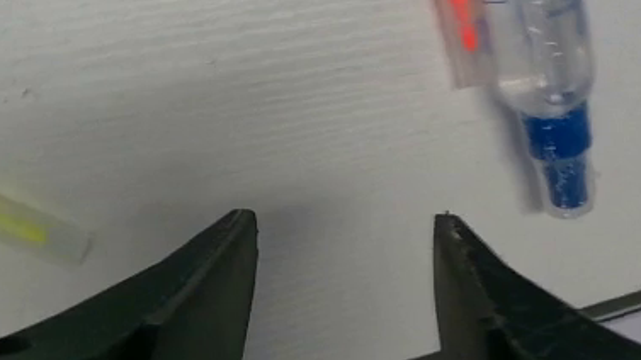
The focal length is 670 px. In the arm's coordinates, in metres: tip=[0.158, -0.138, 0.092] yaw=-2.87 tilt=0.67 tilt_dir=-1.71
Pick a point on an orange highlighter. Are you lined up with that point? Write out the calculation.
Orange highlighter: at (468, 14)
Going straight down, the gripper lands at: (279, 140)
Gap right in the image ≈ 0.062 m
Gap up in the image ≈ 0.041 m
Image right, in the arm's axes = (cos(yaw), sin(yaw)) = (cos(-2.87), sin(-2.87)) = (-0.963, -0.268)
Image up, in the arm's axes = (-sin(yaw), cos(yaw)) = (0.268, -0.963)
Move = gap right * image right + gap up * image up = 0.062 * (-0.963, -0.268) + 0.041 * (0.268, -0.963) = (-0.049, -0.056) m
Goal = tip + move = (0.158, -0.138) + (-0.049, -0.056) = (0.109, -0.194) m
Length of the move = sqrt((-0.049)^2 + (-0.056)^2) = 0.074 m
Lined up (within 0.02 m)? 0.074 >= 0.02, so no
